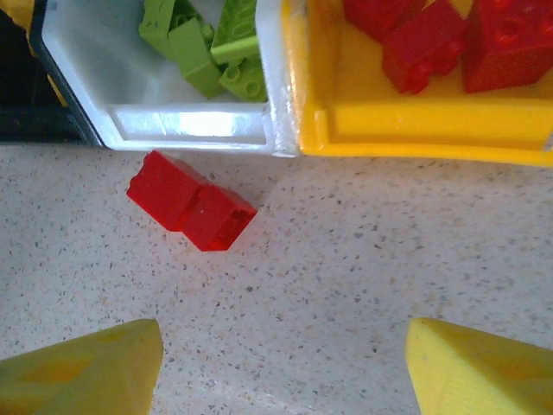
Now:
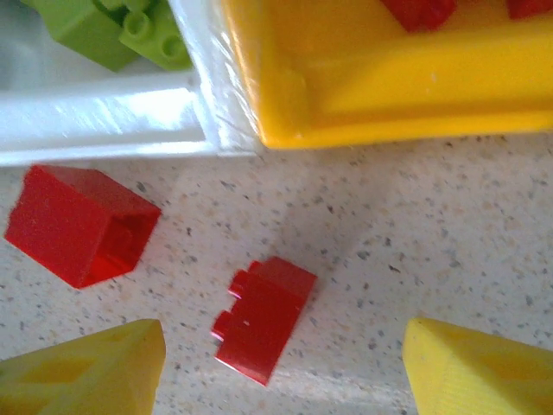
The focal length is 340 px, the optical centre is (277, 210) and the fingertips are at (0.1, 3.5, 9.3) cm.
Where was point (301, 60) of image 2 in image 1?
[329, 103]
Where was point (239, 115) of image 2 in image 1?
[289, 131]
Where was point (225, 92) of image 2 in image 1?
[283, 116]
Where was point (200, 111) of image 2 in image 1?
[267, 127]
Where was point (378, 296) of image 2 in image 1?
[365, 264]
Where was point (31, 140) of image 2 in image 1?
[156, 134]
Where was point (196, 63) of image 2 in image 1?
[270, 100]
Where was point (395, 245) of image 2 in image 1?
[379, 231]
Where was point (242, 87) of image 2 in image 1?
[293, 115]
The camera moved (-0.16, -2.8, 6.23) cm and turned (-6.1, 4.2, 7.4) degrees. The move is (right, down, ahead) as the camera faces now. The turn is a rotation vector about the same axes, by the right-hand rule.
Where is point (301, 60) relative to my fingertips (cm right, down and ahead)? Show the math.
Match in image 1: (329, 103)
Lens distortion: small, but the parallax is too slight for a reliable depth
Depth by eye ≈ 8.0 cm
Right of the camera = (x - centre x) · depth / focal length = (301 - 277) · 8.0 / 340 = 0.6 cm
Down from the camera = (y - centre y) · depth / focal length = (60 - 210) · 8.0 / 340 = -3.5 cm
Offset = (right, down, depth) - fingertips = (0.6, -3.5, 8.0) - (0.1, 3.5, 9.3) = (0.5, -7.0, -1.3) cm
Between the fingers? no
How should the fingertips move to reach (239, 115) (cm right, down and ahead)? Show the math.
Match in image 1: (289, 131)
Lens distortion: small
With the camera's turn undone = (289, 131) rotated by (6.1, -4.2, -7.4) degrees = (251, 92)
Disparity in y = 92 - 115 = -23 px
Pixels from centre = 92 - 210 = -118 px
Depth = (focal length · move down - pixels from centre · move ahead) / disparity = (340 · (-2.8) - (-118) · 6.23) / (-23) = (-952 - (-735.14)) / (-23) = -216.86 / (-23) = 9.4 cm
Right of the camera = (x - centre x) · depth / focal length = (239 - 277) · 9.4 / 340 = -1.1 cm
Down from the camera = (y - centre y) · depth / focal length = (115 - 210) · 9.4 / 340 = -2.6 cm
Offset = (right, down, depth) - fingertips = (-1.1, -2.6, 9.4) - (0.1, 3.5, 9.3) = (-1.2, -6.1, 0.1) cm
Between the fingers? no
